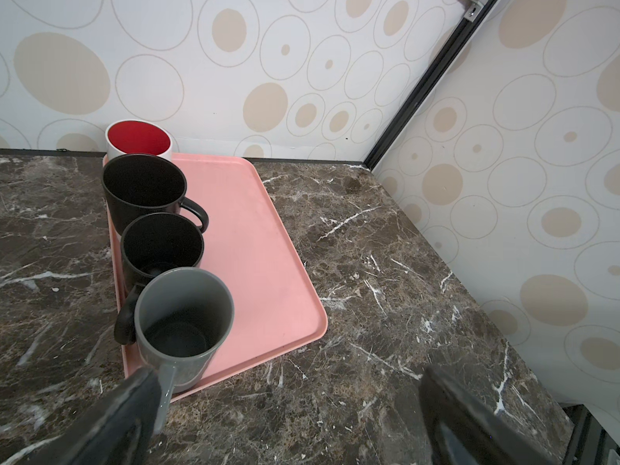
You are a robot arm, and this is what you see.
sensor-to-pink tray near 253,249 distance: 432 millimeters
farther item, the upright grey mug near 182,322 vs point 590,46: Point 590,46
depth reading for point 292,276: 437 millimeters
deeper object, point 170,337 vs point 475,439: Point 170,337
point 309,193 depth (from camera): 608 millimeters
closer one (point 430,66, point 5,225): Point 5,225
